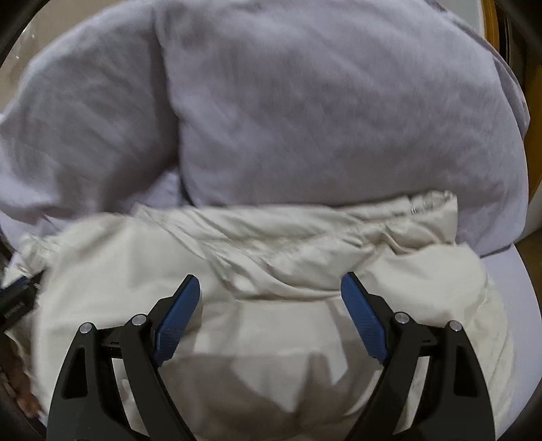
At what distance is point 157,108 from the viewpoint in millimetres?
185

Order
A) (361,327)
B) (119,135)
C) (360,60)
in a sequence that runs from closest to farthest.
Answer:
(361,327)
(360,60)
(119,135)

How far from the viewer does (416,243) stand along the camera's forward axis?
176 millimetres

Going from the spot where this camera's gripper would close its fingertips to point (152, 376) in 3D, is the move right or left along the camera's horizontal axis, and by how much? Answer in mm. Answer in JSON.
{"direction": "left", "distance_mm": 39}

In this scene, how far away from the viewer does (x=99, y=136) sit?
0.557 feet

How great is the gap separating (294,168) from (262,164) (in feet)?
0.114

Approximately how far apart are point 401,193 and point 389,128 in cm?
8.6

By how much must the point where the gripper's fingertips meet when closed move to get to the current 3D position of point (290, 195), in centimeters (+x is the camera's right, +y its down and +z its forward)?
(2.2, -6.5, 11.4)

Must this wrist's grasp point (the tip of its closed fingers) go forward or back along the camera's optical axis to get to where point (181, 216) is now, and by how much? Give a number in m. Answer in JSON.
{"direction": "forward", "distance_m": 0.080}

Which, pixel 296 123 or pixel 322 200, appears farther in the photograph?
pixel 322 200

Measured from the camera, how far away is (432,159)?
0.187m

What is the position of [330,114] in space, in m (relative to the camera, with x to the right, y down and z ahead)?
(0.058, -0.103, 0.179)

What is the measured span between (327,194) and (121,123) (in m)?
0.257

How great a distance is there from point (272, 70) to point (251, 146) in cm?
8.5

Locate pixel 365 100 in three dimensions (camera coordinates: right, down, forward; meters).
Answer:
(0.093, -0.117, 0.166)

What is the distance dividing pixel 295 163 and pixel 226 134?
0.084 metres

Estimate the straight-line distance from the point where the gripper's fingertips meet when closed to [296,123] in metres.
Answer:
0.147

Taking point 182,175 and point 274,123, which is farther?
point 182,175

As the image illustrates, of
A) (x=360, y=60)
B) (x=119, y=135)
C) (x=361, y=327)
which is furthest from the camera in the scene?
(x=119, y=135)

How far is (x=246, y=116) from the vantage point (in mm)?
200

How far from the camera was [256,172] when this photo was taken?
0.230 metres

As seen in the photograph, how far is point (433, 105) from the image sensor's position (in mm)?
156

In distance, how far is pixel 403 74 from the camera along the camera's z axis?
0.148 m

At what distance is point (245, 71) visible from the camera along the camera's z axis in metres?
0.170

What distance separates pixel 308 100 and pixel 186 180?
0.163 m

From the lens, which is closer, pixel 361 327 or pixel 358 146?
pixel 361 327

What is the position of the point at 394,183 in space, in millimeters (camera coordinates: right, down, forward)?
(145, -43, 213)
